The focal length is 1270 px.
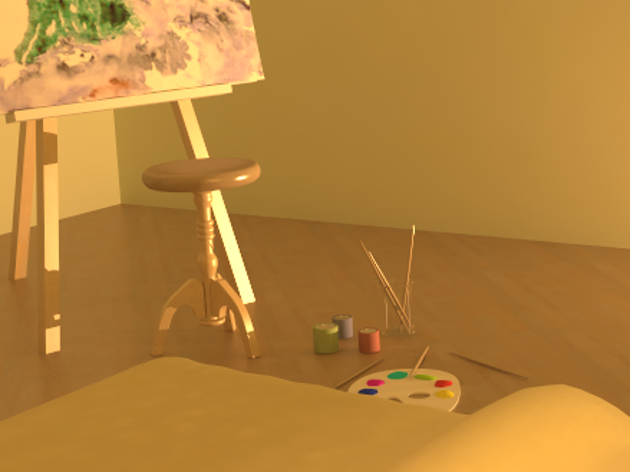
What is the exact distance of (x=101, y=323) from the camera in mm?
4159

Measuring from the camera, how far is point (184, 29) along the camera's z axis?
4.16 meters

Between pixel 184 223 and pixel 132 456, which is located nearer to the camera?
pixel 132 456

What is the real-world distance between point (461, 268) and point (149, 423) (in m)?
2.77

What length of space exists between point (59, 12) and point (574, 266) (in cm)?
201

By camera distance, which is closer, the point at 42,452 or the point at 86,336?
the point at 42,452

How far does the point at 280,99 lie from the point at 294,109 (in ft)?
0.29

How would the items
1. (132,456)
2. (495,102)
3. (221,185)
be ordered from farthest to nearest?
(495,102) → (221,185) → (132,456)

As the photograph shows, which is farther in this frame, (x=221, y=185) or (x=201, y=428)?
(x=221, y=185)

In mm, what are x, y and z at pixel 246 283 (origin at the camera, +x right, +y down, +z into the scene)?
(-234, 159, 4319)

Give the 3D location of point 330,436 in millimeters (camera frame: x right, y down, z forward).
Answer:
(22, 294, 1904)

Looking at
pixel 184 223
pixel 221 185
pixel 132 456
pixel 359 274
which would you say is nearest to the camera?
pixel 132 456

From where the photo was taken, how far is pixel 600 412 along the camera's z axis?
188 cm

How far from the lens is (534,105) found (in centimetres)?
490

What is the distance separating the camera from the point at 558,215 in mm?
4940

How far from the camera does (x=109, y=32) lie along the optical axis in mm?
3981

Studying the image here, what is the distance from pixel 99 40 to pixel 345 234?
169 cm

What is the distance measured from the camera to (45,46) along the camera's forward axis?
3.84 m

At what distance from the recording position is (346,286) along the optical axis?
14.7 feet

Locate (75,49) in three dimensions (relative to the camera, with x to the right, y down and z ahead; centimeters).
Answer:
(-75, -58, 390)

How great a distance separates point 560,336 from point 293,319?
0.84 m

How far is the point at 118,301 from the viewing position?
4421mm

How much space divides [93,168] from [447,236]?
1904 millimetres
